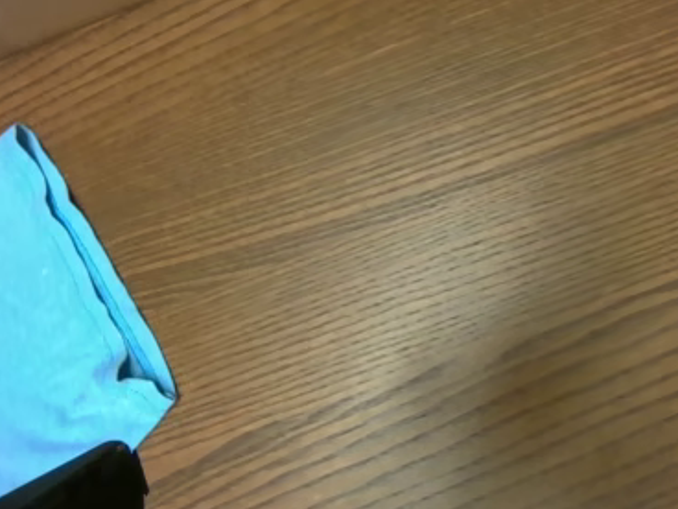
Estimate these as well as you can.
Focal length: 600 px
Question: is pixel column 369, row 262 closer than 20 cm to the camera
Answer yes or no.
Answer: No

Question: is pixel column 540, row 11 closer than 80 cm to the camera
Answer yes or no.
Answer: Yes

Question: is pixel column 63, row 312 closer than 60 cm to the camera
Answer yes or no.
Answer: Yes

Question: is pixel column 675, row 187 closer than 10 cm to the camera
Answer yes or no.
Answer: No

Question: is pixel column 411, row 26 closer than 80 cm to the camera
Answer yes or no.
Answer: Yes

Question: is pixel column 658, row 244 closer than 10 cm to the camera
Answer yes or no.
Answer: No

